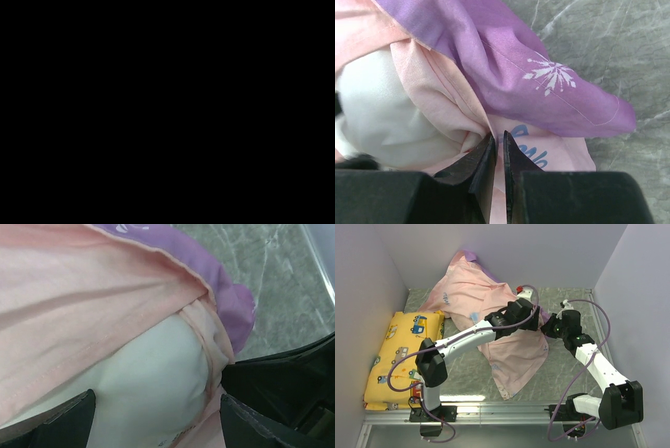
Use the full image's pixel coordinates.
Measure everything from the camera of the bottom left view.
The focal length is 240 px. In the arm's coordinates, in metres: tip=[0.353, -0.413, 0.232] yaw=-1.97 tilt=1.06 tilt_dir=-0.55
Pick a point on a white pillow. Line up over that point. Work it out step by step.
White pillow: pixel (149, 392)
Going straight down, the gripper lands at: (153, 398)
Gap right in the picture ≈ -0.003 m
Gap up in the picture ≈ 0.003 m
Picture right, in the arm's axes = (cos(yaw), sin(yaw)) = (cos(-1.97), sin(-1.97)) = (-0.389, -0.921)
Picture up, in the arm's axes = (-sin(yaw), cos(yaw)) = (0.921, -0.389)
Move = gap right × picture right + gap up × picture up = -0.003 × (-0.389, -0.921) + 0.003 × (0.921, -0.389) = (0.004, 0.002) m
New position = tip + move = (0.353, -0.413) + (0.004, 0.002) = (0.357, -0.411) m
Length of the move = √(0.004² + 0.002²) = 0.004 m
Lined up already (within 0.02 m)? 0.004 < 0.02, so yes
